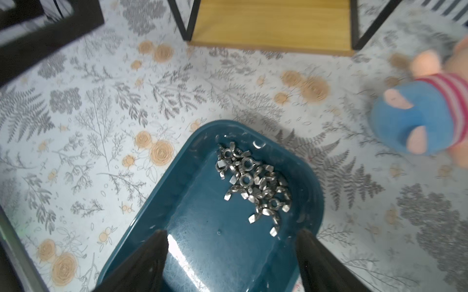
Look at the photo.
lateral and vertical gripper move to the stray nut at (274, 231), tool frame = 5 cm right, 10 cm down
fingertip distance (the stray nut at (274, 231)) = 14 cm
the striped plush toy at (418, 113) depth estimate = 18 cm
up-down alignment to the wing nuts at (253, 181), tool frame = 6 cm down
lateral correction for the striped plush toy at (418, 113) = Right
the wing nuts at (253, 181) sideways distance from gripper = 3 cm right
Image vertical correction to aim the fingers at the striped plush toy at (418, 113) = Up
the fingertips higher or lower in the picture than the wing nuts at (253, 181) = Lower
